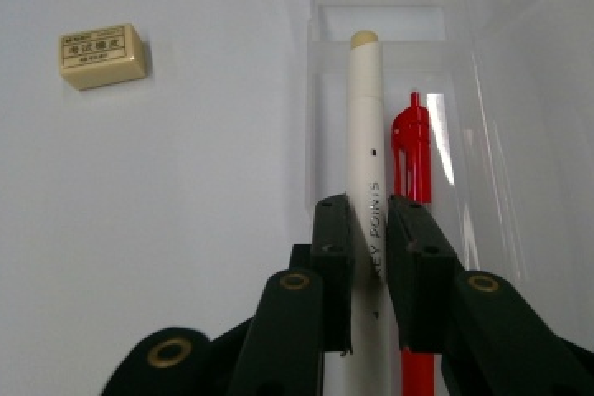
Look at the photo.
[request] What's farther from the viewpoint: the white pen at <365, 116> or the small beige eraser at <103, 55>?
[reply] the small beige eraser
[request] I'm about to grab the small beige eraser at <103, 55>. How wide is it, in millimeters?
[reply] 24 mm
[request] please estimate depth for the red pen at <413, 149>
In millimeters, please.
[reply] 147 mm
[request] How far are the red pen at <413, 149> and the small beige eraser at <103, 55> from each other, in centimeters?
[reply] 14.3 cm
